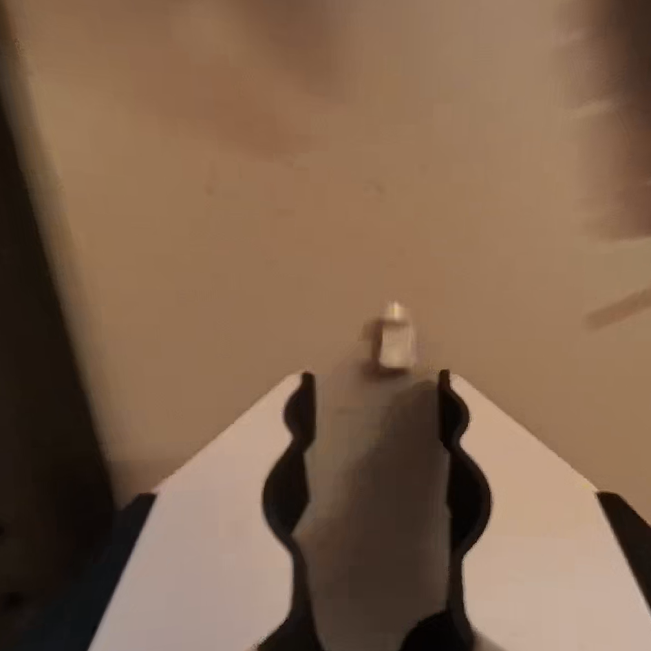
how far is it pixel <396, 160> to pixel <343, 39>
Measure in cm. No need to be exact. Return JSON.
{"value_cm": 3}

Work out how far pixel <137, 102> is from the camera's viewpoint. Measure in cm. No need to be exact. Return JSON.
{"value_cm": 18}

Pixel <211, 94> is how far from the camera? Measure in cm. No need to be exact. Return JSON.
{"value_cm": 18}

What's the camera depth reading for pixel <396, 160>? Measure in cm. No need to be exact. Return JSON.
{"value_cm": 16}

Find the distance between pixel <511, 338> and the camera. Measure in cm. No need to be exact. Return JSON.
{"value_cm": 15}

